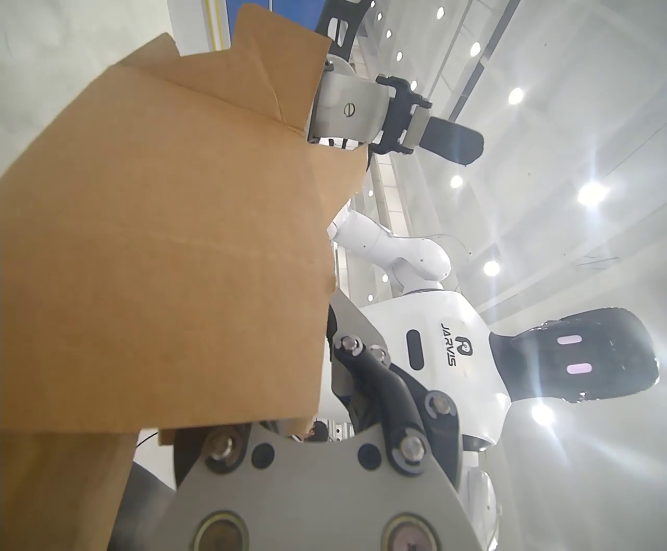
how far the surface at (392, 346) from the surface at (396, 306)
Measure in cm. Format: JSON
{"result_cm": 8.6}
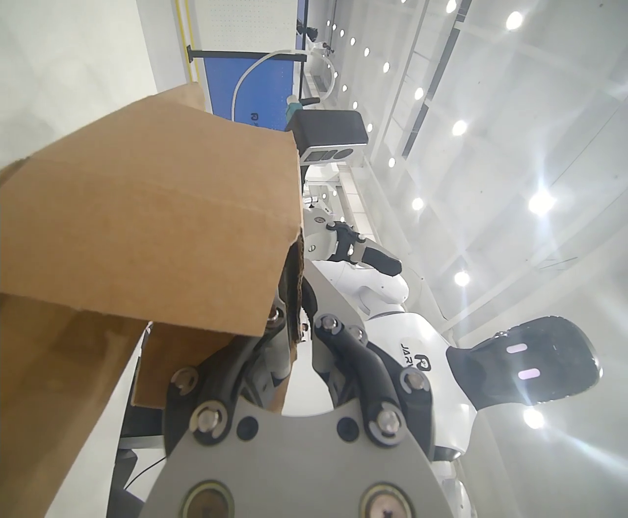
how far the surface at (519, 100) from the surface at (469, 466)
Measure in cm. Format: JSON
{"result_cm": 587.6}
